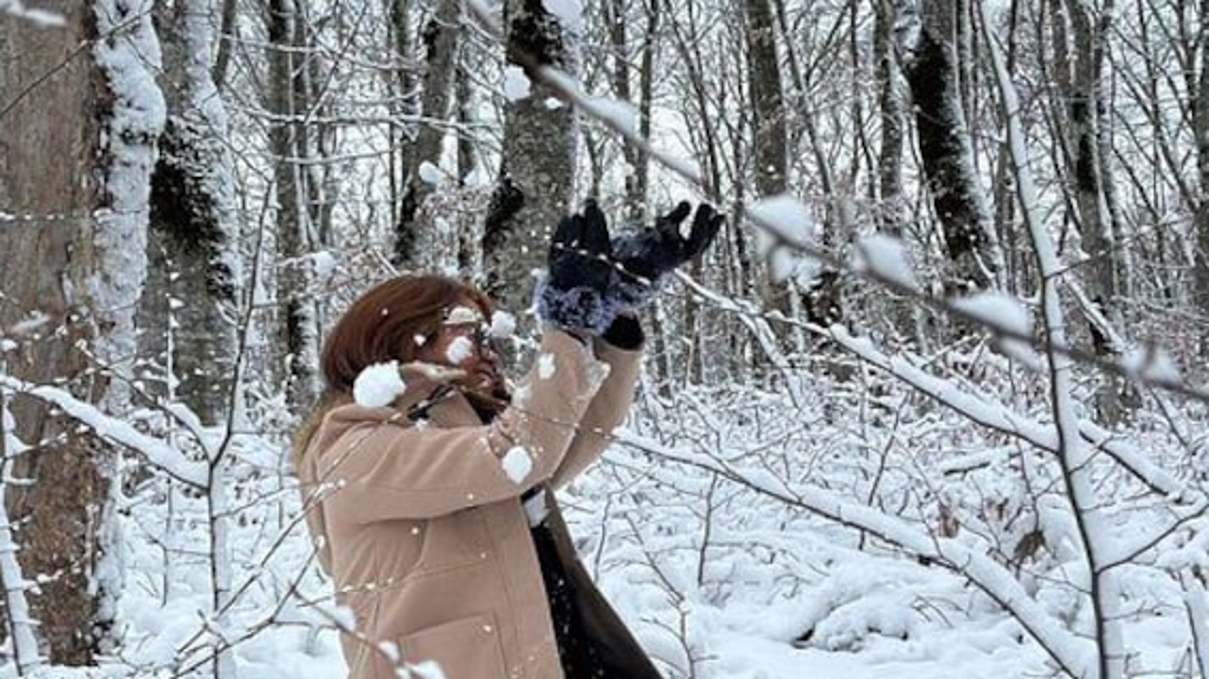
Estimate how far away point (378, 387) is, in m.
1.853
